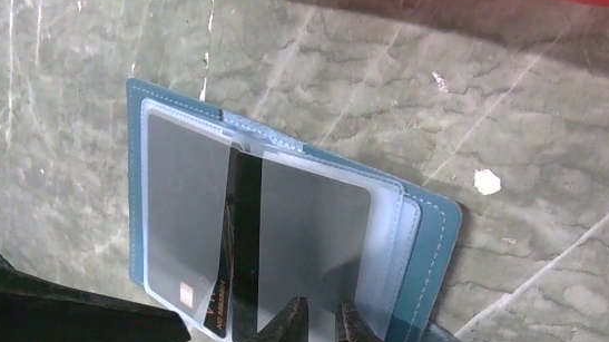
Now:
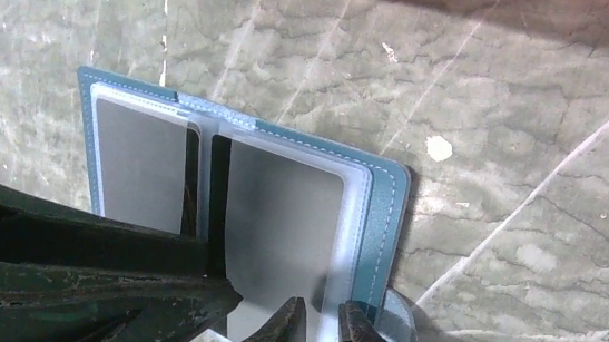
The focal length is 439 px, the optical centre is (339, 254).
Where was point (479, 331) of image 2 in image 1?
out of view
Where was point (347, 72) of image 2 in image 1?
[394, 100]
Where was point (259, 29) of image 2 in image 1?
[305, 51]
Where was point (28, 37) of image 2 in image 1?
[72, 47]
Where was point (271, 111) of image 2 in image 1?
[312, 134]
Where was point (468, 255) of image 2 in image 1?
[511, 292]
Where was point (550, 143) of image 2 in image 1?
[608, 184]
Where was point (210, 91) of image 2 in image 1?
[251, 110]
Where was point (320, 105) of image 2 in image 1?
[363, 130]
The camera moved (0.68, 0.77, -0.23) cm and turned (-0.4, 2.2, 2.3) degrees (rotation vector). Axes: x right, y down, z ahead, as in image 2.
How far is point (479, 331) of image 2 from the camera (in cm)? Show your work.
In image 1: out of view, so can't triangulate
Depth ~ 13.3 cm
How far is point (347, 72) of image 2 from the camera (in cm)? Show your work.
In image 1: (394, 100)
Lens distortion: small
With the camera's turn undone = (394, 100) rotated by (0.4, -2.2, -2.3) degrees = (371, 95)
Disparity in x = 371 - 347 = 24 px
Pixels from centre = 371 - 339 = 32 px
Depth = (focal length * move right - pixels from centre * move ahead) / disparity = (439 * 0.68 - 32 * (-0.23)) / 24 = (298.52 - (-7.36)) / 24 = 305.88 / 24 = 12.7 cm
